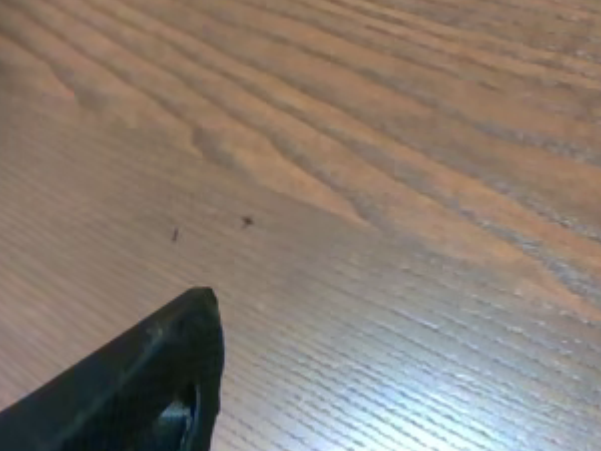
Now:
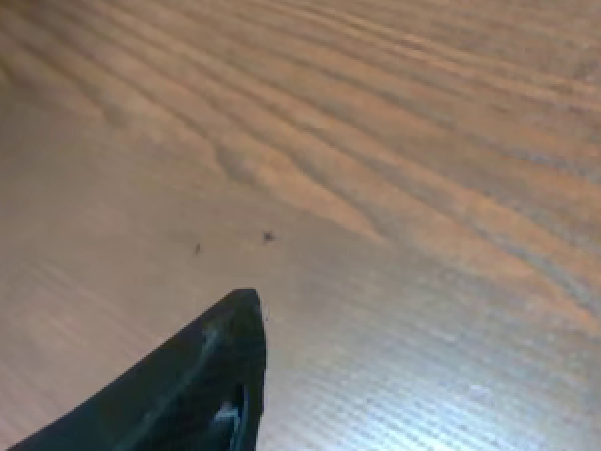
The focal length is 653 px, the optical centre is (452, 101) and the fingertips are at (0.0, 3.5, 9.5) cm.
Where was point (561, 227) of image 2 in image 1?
[551, 209]
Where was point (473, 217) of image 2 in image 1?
[459, 199]
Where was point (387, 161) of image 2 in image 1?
[369, 141]
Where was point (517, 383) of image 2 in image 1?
[506, 371]
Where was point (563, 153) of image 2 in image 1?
[553, 131]
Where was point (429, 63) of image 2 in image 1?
[413, 38]
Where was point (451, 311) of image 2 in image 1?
[437, 297]
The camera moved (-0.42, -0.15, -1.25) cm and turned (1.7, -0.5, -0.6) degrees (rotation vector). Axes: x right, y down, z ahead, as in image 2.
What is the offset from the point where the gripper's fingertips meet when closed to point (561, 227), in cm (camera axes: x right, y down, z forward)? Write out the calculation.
Same point in image 1: (551, 209)
Lens distortion: small
Without the rotation = (551, 209) rotated by (-1.7, 0.5, 0.6) degrees = (556, 230)
Disparity in x = 556 − 561 = -5 px, too small to triangulate
Depth ≈ 25.3 cm
Right of the camera = (x − centre x) × depth / focal length = (561 − 452) × 25.3 / 653 = 4.2 cm
Down from the camera = (y − centre y) × depth / focal length = (227 − 101) × 25.3 / 653 = 4.9 cm
From the fingertips = (right, down, depth) − fingertips = (4.2, 4.9, 25.3) − (0.0, 3.5, 9.5) = (4.2, 1.4, 15.8) cm
Between the fingers? no
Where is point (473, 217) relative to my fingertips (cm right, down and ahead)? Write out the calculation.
Same point in image 1: (459, 199)
Lens distortion: small
Without the rotation = (459, 199) rotated by (-1.7, 0.5, 0.6) degrees = (464, 219)
Disparity in x = 464 − 473 = -9 px, too small to triangulate
Depth ≈ 26.6 cm
Right of the camera = (x − centre x) × depth / focal length = (473 − 452) × 26.6 / 653 = 0.9 cm
Down from the camera = (y − centre y) × depth / focal length = (217 − 101) × 26.6 / 653 = 4.7 cm
From the fingertips = (right, down, depth) − fingertips = (0.9, 4.7, 26.6) − (0.0, 3.5, 9.5) = (0.9, 1.2, 17.1) cm
Between the fingers? no
